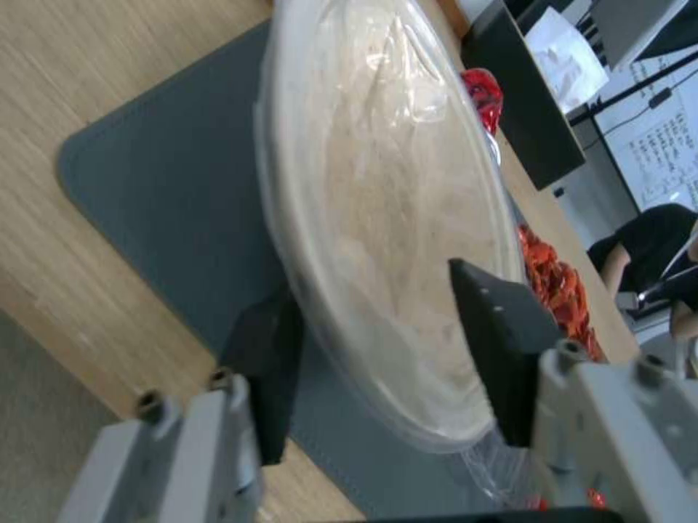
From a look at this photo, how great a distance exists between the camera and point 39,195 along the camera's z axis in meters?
0.123

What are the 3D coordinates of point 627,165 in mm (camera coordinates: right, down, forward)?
(1843, -485, 2299)

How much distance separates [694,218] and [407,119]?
212.5 cm

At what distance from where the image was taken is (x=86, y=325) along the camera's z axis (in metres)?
0.121

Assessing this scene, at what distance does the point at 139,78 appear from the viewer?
0.160 metres

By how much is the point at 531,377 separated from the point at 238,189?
0.467ft

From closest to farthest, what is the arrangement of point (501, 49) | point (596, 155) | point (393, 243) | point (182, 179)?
point (182, 179), point (393, 243), point (501, 49), point (596, 155)

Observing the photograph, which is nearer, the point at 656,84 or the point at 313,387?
the point at 313,387

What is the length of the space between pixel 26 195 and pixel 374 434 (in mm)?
162

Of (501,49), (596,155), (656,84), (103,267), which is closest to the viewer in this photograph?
(103,267)

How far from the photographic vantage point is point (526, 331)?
0.089 m

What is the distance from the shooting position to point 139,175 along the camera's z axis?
5.73 inches

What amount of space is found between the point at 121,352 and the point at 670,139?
2.958 m

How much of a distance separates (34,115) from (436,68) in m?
0.213

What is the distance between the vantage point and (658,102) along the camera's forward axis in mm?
2085

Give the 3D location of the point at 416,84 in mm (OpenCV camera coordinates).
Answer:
(46, -89, 232)

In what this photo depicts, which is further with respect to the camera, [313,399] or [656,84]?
[656,84]

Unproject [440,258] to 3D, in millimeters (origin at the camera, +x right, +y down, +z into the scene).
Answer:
(51, -2, 192)

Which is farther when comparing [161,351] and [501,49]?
[501,49]

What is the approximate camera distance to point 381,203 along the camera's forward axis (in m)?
0.202

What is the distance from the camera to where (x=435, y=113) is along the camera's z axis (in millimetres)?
233

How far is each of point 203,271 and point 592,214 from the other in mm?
3239

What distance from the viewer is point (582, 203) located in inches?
106.66
